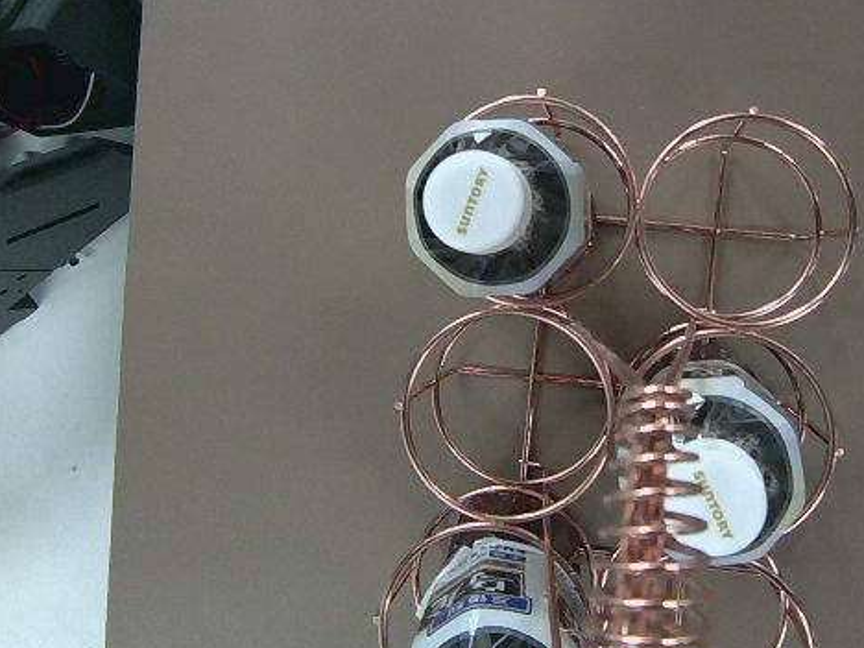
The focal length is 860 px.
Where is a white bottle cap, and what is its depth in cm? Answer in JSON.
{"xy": [475, 200], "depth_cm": 24.3}
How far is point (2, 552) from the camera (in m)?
0.570
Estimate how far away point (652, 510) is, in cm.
24.9
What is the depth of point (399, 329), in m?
0.463
